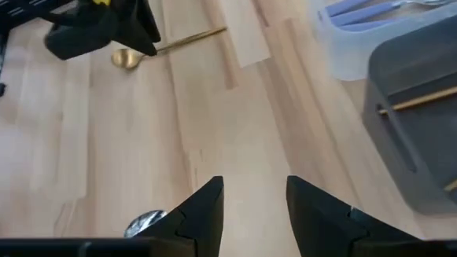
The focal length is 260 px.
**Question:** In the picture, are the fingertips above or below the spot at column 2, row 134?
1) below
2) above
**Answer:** 1

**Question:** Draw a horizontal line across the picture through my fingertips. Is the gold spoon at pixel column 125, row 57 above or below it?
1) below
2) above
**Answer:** 2

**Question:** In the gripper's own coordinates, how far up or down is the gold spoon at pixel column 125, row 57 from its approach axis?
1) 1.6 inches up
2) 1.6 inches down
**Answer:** 1

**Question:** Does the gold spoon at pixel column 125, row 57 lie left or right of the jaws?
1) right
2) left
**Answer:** 2

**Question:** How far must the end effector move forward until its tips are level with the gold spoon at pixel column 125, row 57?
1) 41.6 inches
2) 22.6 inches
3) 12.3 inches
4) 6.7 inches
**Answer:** 3

